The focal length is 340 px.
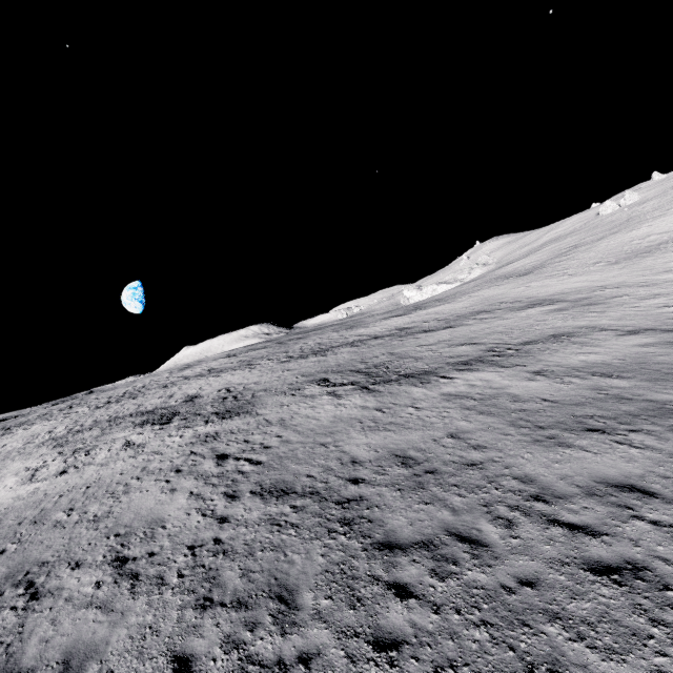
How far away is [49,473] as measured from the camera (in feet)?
64.0

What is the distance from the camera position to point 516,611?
570cm

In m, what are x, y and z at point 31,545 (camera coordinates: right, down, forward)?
(-10.35, 7.08, 11.41)

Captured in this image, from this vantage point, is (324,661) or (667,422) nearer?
(324,661)

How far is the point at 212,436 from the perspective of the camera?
17.8m

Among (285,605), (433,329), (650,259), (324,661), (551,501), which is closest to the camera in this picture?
(324,661)

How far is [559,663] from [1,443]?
173ft

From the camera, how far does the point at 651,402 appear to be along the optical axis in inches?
462

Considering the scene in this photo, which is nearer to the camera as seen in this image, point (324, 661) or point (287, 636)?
point (324, 661)

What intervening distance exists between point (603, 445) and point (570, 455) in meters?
1.13

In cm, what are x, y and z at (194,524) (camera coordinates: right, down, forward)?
(-432, 569, 1020)

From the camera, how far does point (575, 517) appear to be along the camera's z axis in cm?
744

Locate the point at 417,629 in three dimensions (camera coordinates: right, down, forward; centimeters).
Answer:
(139, 500, 575)

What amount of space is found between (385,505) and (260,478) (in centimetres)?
499

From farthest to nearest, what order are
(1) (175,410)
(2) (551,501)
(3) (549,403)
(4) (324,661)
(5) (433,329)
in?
(5) (433,329), (1) (175,410), (3) (549,403), (2) (551,501), (4) (324,661)

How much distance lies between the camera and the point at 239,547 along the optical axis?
870 cm

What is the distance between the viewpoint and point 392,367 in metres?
23.4

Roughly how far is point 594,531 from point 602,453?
131 inches

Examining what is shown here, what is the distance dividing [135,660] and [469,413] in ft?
39.8

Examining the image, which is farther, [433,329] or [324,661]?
[433,329]

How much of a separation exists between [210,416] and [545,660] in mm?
20347

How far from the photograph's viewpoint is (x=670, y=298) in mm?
24172

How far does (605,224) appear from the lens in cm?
6222
